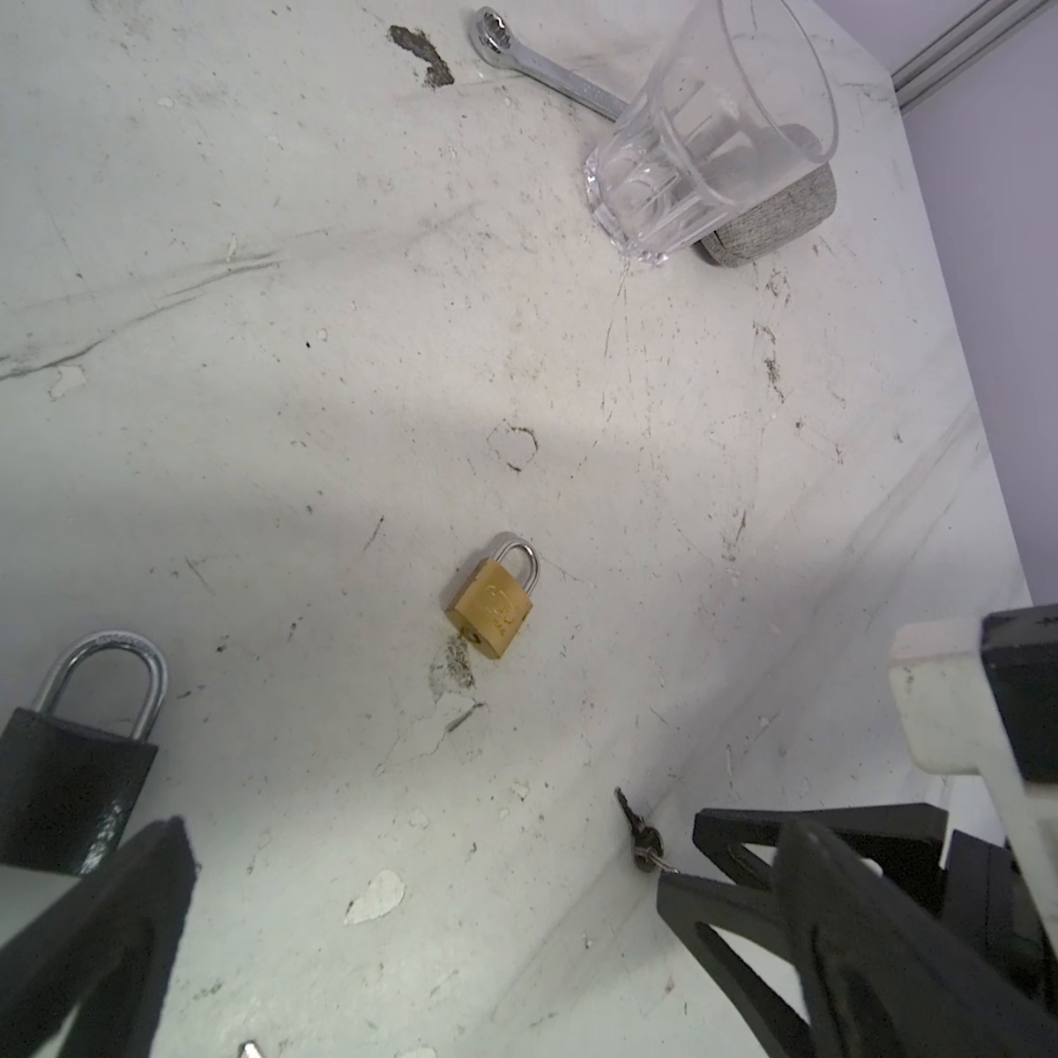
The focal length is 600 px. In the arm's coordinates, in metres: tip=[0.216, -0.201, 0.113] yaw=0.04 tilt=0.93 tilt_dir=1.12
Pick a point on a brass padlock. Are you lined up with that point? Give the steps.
Brass padlock: at (490, 607)
Where the gripper would land, going straight down: (302, 807)
Gap right in the picture ≈ 0.055 m
Gap up in the picture ≈ 0.058 m
Picture right, in the arm's axes = (cos(yaw), sin(yaw)) = (cos(0.04), sin(0.04)) = (0.999, 0.040)
Picture up, in the arm's axes = (-sin(yaw), cos(yaw)) = (-0.040, 0.999)
Move = gap right · picture right + gap up · picture up = 0.055 · (0.999, 0.040) + 0.058 · (-0.040, 0.999) = (0.053, 0.060) m
New position = tip + move = (0.216, -0.201) + (0.053, 0.060) = (0.269, -0.141) m
Distance to move = √(0.053² + 0.060²) = 0.080 m
Lined up (within 0.02 m)? 0.080 ≥ 0.02, so no
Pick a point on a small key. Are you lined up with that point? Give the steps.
Small key: at (643, 835)
Where the gripper would land, going straight down: (302, 807)
Gap right in the picture ≈ 0.134 m
Gap up in the picture ≈ -0.017 m
Picture right, in the arm's axes = (cos(yaw), sin(yaw)) = (cos(0.04), sin(0.04)) = (0.999, 0.040)
Picture up, in the arm's axes = (-sin(yaw), cos(yaw)) = (-0.040, 0.999)
Move = gap right · picture right + gap up · picture up = 0.134 · (0.999, 0.040) + (-0.017) · (-0.040, 0.999) = (0.135, -0.012) m
New position = tip + move = (0.216, -0.201) + (0.135, -0.012) = (0.351, -0.213) m
Distance to move = √(0.135² + (-0.012)²) = 0.136 m
Lined up (within 0.02 m)? 0.136 ≥ 0.02, so no
